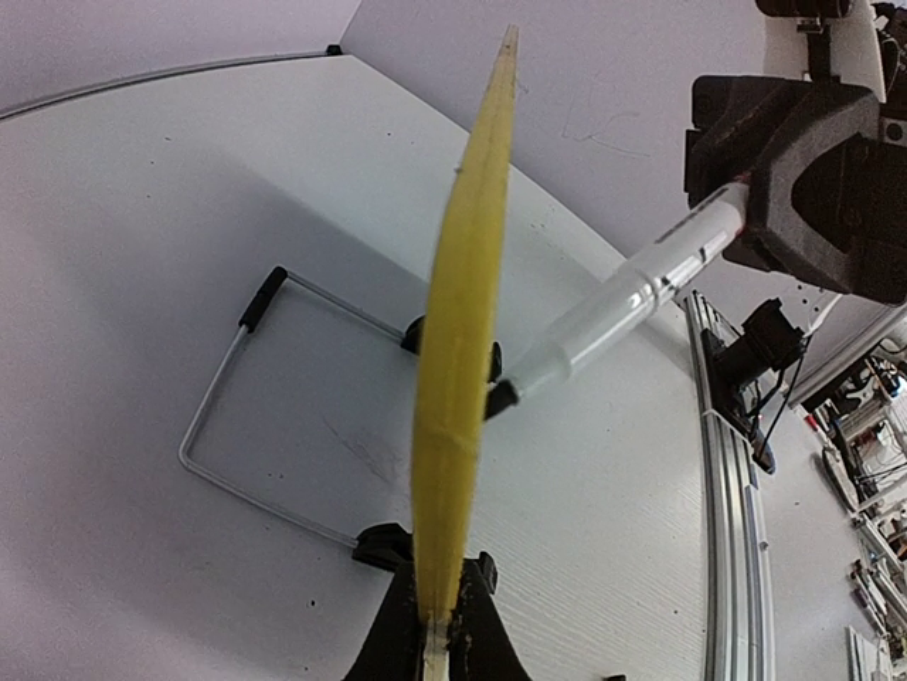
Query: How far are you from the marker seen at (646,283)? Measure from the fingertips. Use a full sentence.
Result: The marker seen at (646,283) sits 2.8in from the gripper's fingertips.
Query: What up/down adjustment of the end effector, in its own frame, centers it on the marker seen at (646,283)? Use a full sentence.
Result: For the arm to point straight at the marker seen at (646,283), its up/down shift in the gripper's own frame is 2.5in up.
